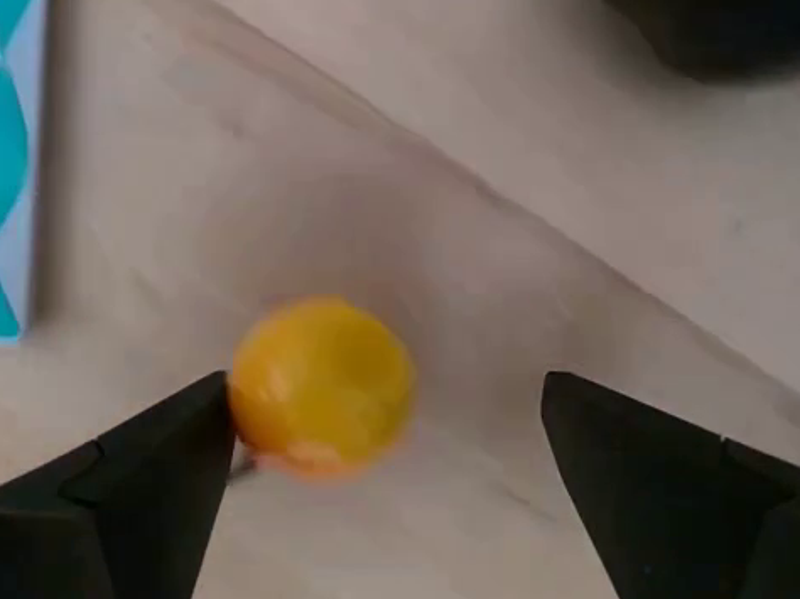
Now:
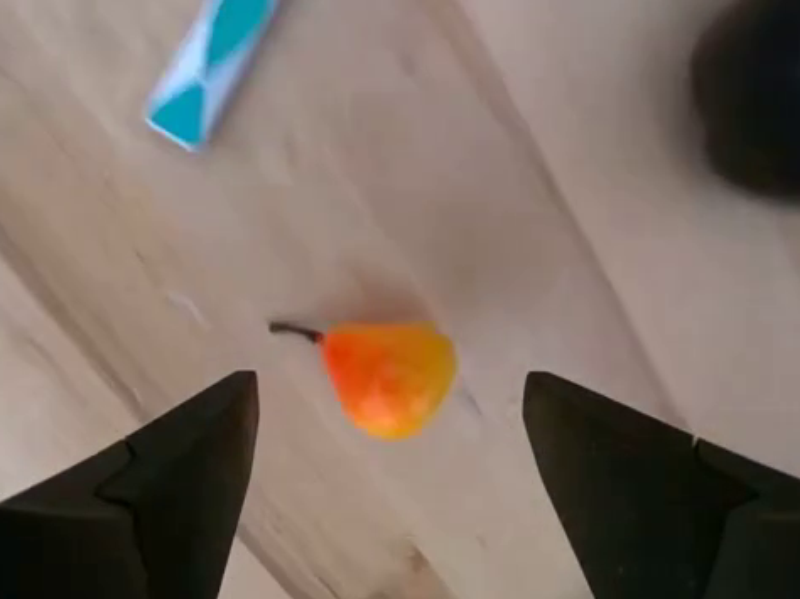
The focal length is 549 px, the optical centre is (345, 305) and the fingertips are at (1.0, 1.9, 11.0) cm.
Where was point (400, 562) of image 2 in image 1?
out of view
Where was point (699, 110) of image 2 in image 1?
[619, 9]
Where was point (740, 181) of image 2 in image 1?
[718, 72]
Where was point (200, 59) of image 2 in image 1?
out of view
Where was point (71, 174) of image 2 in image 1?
out of view
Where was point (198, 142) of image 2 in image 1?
[19, 331]
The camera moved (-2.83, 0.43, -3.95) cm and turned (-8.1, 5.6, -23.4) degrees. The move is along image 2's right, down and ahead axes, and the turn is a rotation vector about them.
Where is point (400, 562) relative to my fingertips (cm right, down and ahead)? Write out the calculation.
Match in image 1: out of view, so can't triangulate
Depth ~ 17.6 cm
Right of the camera = (x - centre x) * depth / focal length = (400 - 345) * 17.6 / 549 = 1.8 cm
Down from the camera = (y - centre y) * depth / focal length = (562 - 305) * 17.6 / 549 = 8.2 cm
Offset = (right, down, depth) - fingertips = (1.8, 8.2, 17.6) - (1.0, 1.9, 11.0) = (0.8, 6.3, 6.6) cm
Is that point where the fingertips would close? no
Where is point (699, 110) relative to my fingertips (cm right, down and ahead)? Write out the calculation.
Match in image 1: (619, 9)
Lens distortion: small
Without the rotation = (619, 9) rotated by (8.1, -5.6, 23.4) degrees = (683, 53)
Shift in y = 53 - 110 = -57 px
Pixels from centre = 53 - 305 = -252 px
Depth = (focal length * move down - pixels from centre * move ahead) / shift = (549 * 0.43 - (-252) * (-3.95)) / (-57) = (236.07 - 995.4) / (-57) = -759.33 / (-57) = 13.3 cm
Right of the camera = (x - centre x) * depth / focal length = (699 - 345) * 13.3 / 549 = 8.6 cm
Down from the camera = (y - centre y) * depth / focal length = (110 - 305) * 13.3 / 549 = -4.7 cm
Offset = (right, down, depth) - fingertips = (8.6, -4.7, 13.3) - (1.0, 1.9, 11.0) = (7.6, -6.6, 2.3) cm
Is that point where the fingertips would close? no
